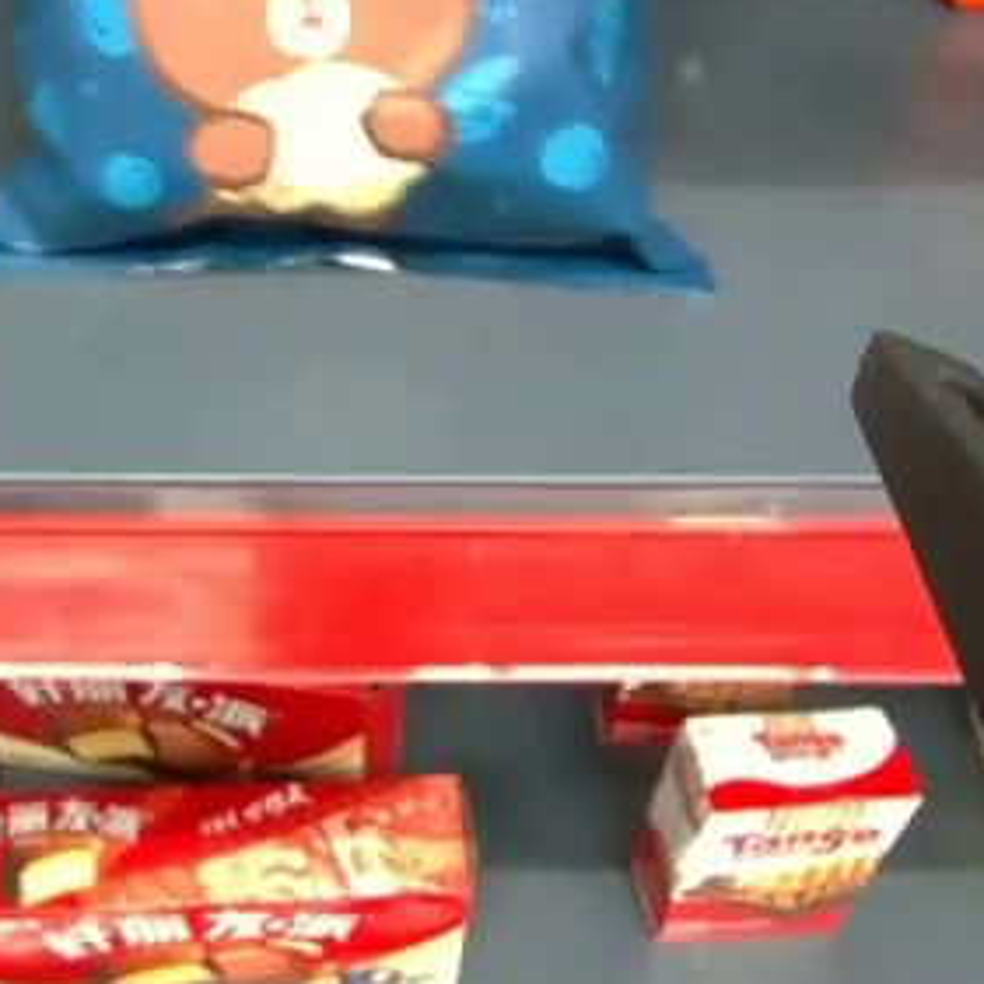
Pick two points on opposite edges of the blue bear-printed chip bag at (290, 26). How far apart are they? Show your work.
Physical size ≈ 16.6 cm
Edge pixels: (19, 26), (646, 26)
Size in the image = 646 - 19 = 627 px
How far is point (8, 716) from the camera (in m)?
0.601
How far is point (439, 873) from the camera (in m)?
0.503
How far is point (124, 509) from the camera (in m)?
0.263
